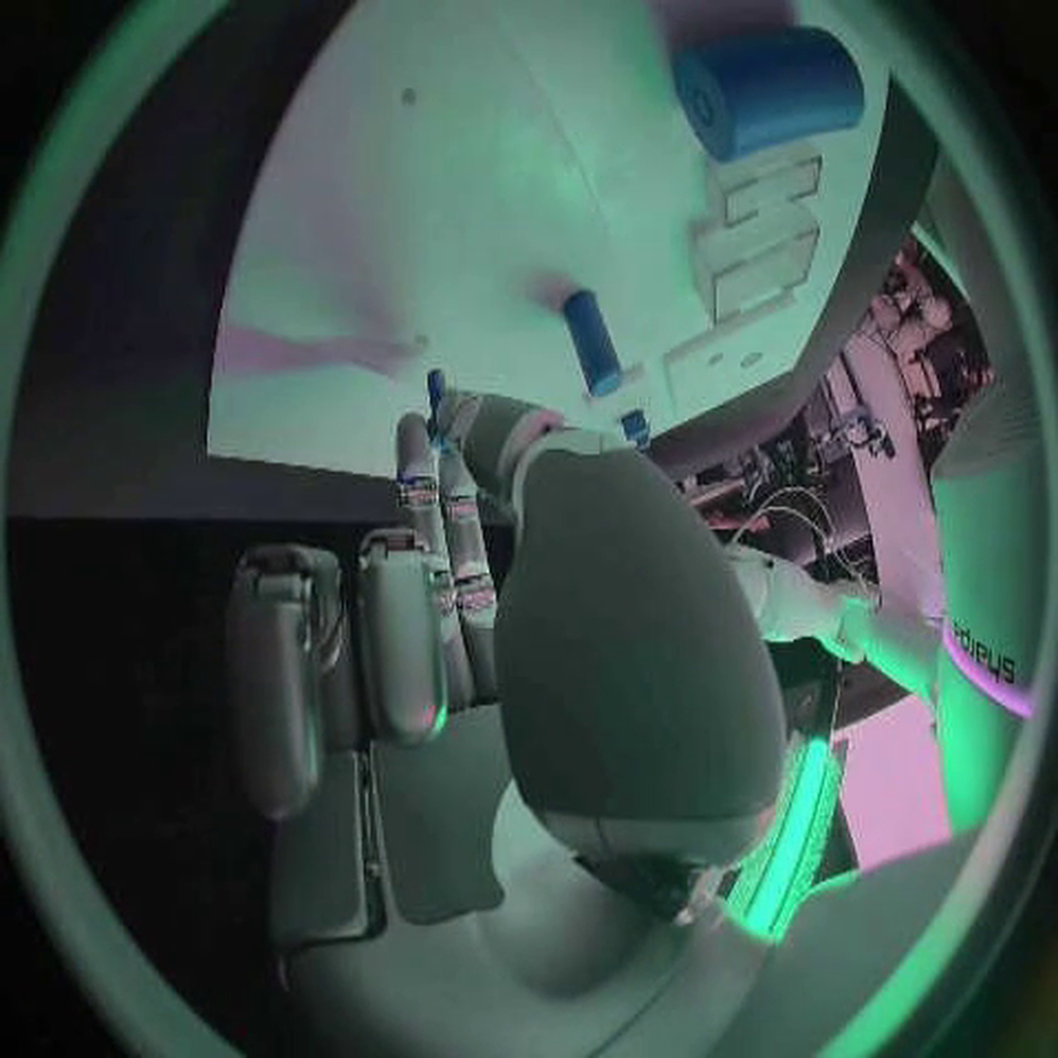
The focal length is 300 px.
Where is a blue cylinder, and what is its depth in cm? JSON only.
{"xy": [600, 364], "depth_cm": 11.2}
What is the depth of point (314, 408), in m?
0.141
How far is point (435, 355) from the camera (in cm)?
14.2
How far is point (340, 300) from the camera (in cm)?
9.4
